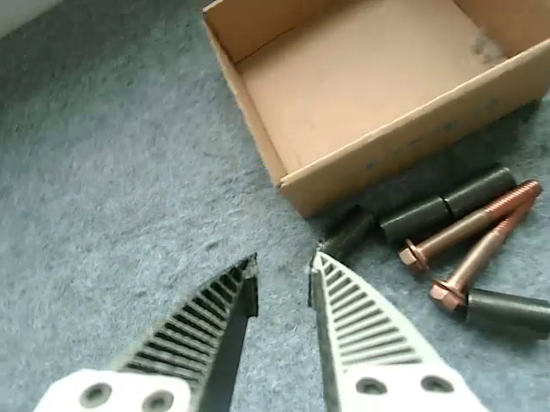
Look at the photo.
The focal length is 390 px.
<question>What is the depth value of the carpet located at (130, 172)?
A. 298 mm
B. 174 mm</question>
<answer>A. 298 mm</answer>
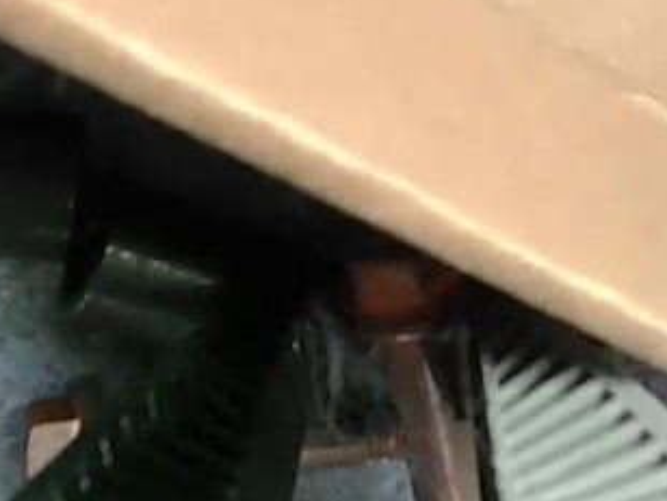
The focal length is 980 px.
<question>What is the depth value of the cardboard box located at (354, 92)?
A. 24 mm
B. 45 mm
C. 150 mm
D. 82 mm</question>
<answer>D. 82 mm</answer>
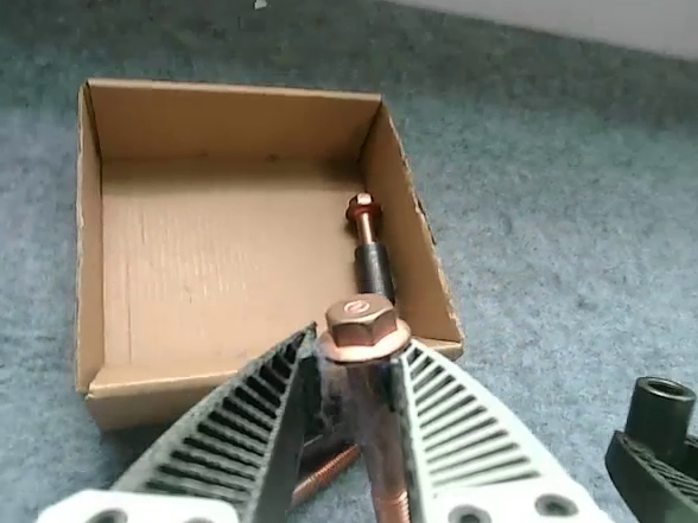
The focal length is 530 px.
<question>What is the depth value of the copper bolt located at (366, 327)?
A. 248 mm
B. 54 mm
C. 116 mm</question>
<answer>C. 116 mm</answer>
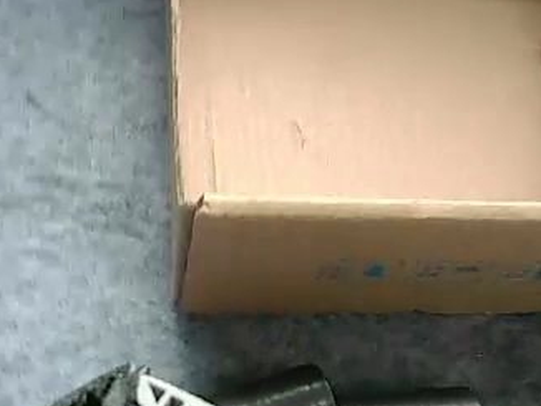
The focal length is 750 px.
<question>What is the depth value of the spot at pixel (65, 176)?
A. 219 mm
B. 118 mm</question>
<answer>A. 219 mm</answer>
